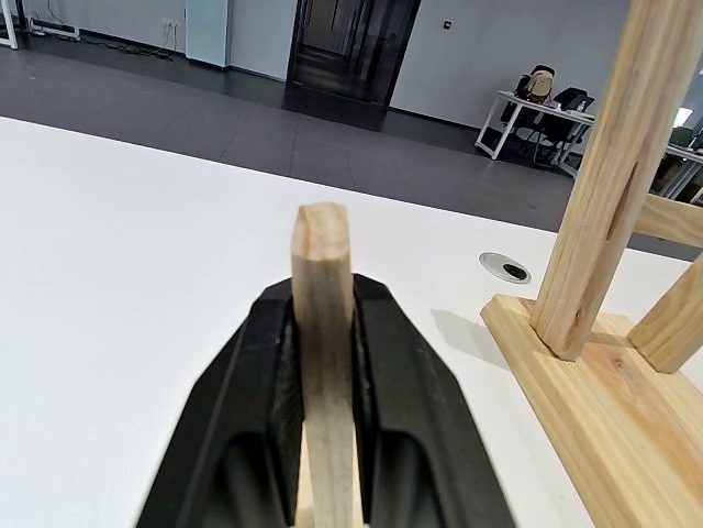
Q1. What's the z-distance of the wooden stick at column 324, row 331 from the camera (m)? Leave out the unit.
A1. 0.073

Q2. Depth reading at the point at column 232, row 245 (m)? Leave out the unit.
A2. 0.318

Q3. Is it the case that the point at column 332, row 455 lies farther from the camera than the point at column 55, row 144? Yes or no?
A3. no

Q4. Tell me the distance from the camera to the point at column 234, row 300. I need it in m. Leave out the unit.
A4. 0.259

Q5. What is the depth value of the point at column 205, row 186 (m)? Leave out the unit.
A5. 0.402

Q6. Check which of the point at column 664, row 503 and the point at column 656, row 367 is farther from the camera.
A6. point at column 656, row 367

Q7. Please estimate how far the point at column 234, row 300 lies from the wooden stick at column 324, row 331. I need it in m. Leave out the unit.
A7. 0.204

